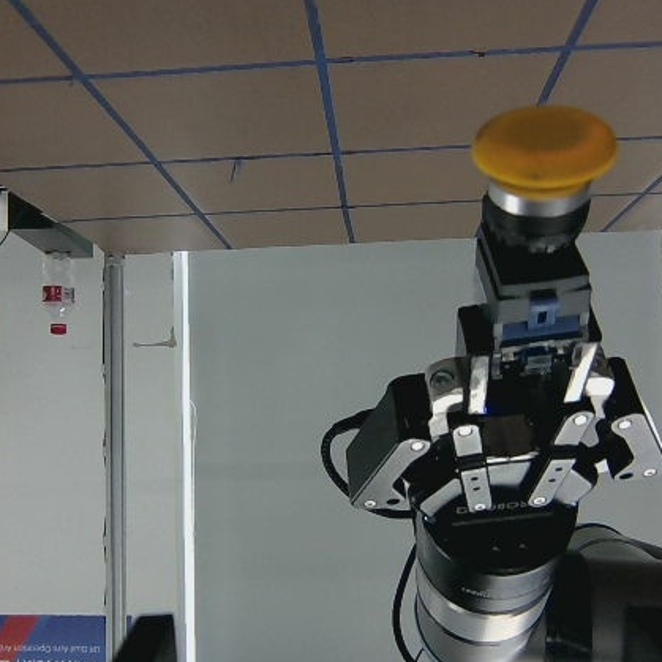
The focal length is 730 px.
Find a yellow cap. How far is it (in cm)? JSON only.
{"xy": [539, 152], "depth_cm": 21.0}
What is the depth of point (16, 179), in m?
1.003
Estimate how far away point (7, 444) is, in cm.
264.9
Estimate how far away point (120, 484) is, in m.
1.371
